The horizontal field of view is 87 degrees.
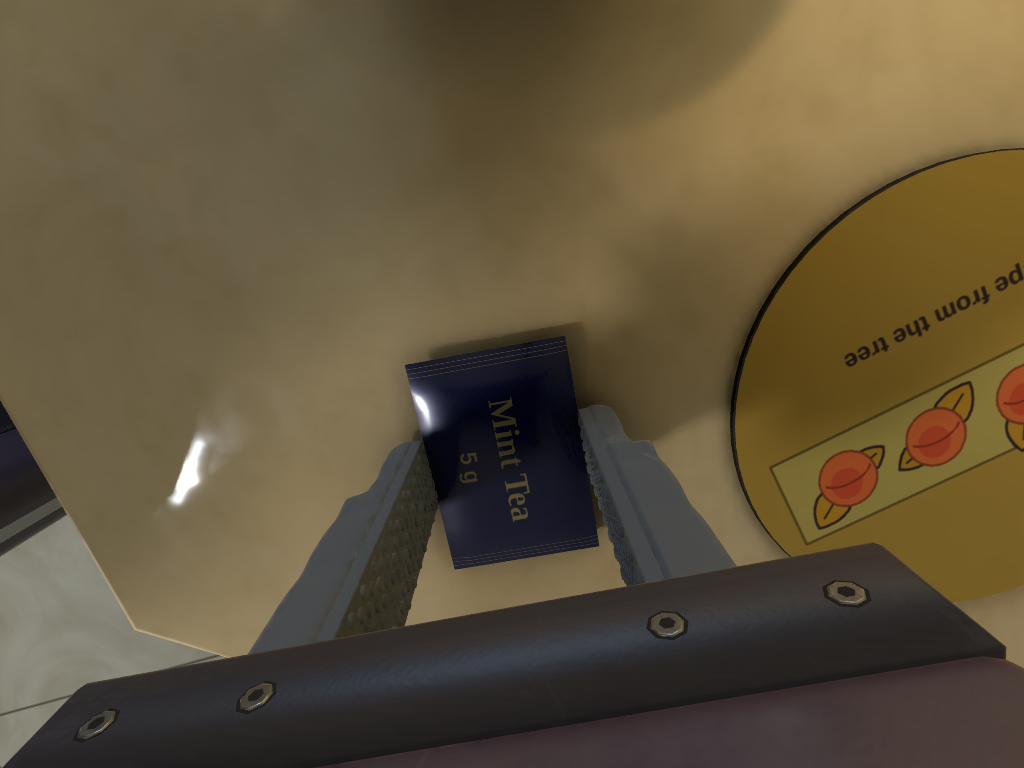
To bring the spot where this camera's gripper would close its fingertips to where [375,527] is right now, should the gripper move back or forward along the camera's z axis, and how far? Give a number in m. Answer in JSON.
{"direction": "back", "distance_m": 0.057}

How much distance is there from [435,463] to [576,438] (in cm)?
4.8

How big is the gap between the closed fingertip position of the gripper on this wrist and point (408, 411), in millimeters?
37

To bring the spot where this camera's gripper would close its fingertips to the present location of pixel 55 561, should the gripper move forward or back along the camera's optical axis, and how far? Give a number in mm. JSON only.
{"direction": "forward", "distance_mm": 871}

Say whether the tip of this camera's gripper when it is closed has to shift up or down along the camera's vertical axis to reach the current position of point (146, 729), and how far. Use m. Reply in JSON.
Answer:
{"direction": "down", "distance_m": 0.017}

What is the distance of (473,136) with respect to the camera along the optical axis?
16.4 cm

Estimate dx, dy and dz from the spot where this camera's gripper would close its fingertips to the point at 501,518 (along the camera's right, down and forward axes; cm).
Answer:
(-0.2, 2.1, 0.1)

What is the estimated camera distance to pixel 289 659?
7.1 centimetres

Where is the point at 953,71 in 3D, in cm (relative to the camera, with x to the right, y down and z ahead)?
(13.0, -9.2, 15.9)

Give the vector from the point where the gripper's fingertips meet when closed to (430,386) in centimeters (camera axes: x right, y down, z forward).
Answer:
(-2.4, -2.4, -1.1)

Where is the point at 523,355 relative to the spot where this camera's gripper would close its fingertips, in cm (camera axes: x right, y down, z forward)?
(0.5, -3.4, -1.3)

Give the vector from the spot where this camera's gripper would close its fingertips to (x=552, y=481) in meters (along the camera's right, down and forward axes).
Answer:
(0.015, 0.008, -0.003)

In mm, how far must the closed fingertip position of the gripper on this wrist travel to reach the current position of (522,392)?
25

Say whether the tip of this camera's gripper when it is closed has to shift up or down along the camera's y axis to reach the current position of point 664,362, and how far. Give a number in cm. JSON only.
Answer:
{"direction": "up", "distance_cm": 3.2}

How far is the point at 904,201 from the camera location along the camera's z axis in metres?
0.164

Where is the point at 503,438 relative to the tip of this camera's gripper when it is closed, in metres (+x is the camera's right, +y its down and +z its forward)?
(-0.001, -0.007, -0.007)

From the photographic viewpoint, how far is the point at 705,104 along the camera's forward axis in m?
0.161

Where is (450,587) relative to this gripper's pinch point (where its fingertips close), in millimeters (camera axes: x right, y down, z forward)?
(-21, 52, 20)

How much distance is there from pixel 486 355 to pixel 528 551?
2.82 inches

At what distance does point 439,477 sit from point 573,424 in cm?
4.8
